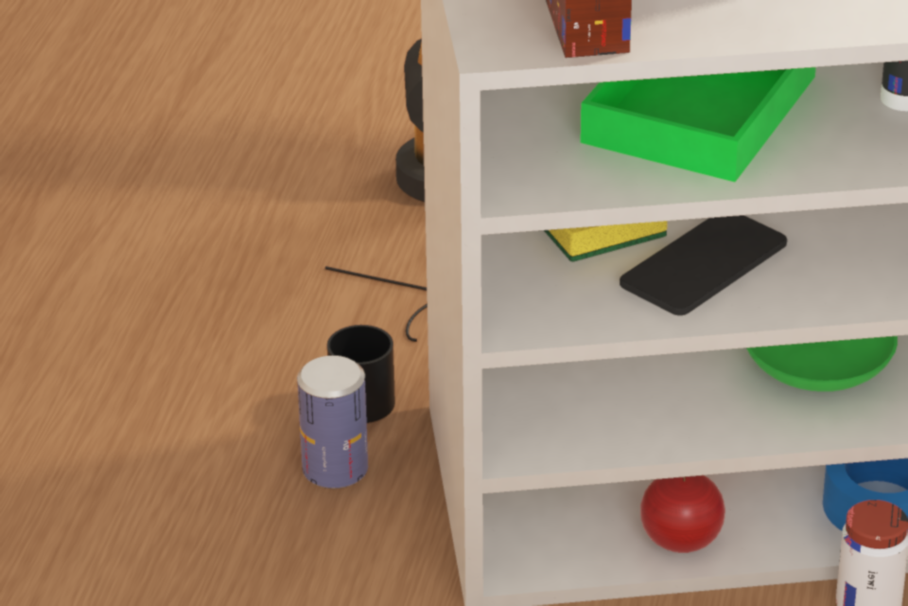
(1) Could you estimate how far the phone at pixel (x=703, y=262) is from the camera?
Solution: 2.42 m.
(2) what is distance between the phone at pixel (x=703, y=262) and the can at pixel (x=333, y=421)
Solution: 0.41 m.
(3) depth of the can at pixel (x=333, y=421)
Solution: 2.59 m.
(4) What is the distance between the camera and the jar at pixel (x=873, y=555)?
Solution: 2.42 m.
(5) Give me the depth of point (x=864, y=124).
Solution: 2.35 m.
